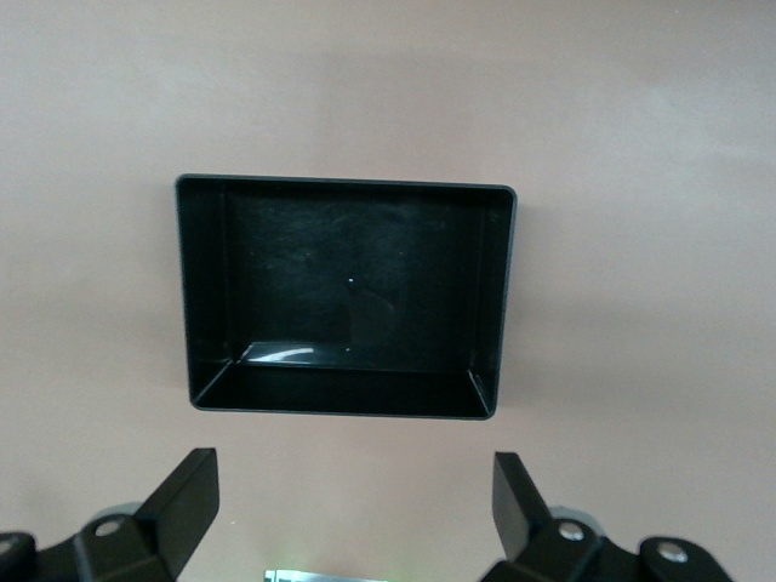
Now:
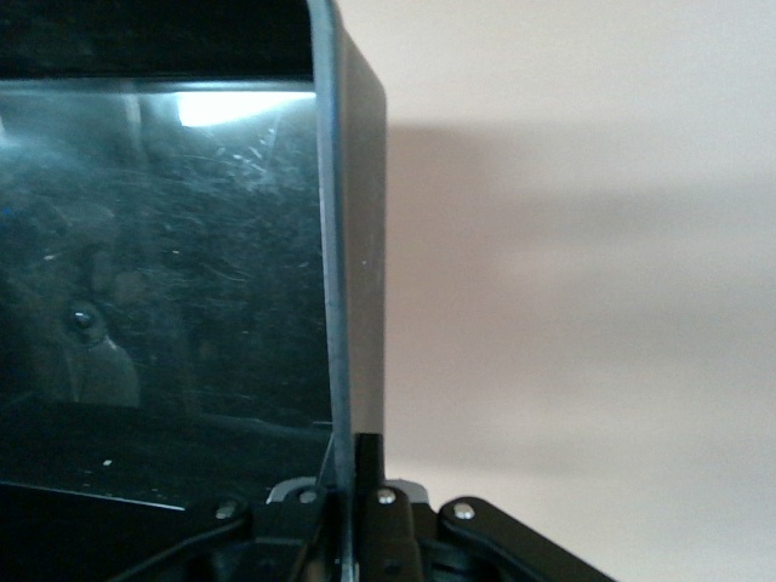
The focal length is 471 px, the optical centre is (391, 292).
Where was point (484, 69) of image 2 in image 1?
[280, 108]
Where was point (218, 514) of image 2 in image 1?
on the gripper
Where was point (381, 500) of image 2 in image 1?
on the gripper
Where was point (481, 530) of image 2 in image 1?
on the gripper
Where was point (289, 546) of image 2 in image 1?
on the gripper
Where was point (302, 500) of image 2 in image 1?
on the gripper
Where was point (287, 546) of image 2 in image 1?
on the gripper
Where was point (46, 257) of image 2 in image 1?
out of view
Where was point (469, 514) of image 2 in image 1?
on the gripper
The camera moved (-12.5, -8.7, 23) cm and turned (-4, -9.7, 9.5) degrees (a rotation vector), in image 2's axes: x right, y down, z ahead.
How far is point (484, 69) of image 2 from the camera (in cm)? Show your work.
Same point in image 1: (280, 108)
Lens distortion: small
With the camera's turn undone = (280, 108) rotated by (4, 9.7, -9.5) degrees = (328, 90)
Parallax in x = 328 - 484 = -156 px
Pixels from centre = 328 - 391 = -63 px
Depth = (focal length × move right - pixels from centre × move ahead) / parallax = (471 × (-12.5) - (-63) × 23) / (-156) = (-5887.5 - (-1449)) / (-156) = -4438.5 / (-156) = 28.5 cm
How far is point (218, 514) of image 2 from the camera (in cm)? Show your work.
Same point in image 1: it moves with the camera, so can't triangulate
Depth by eye ≈ 10.9 cm
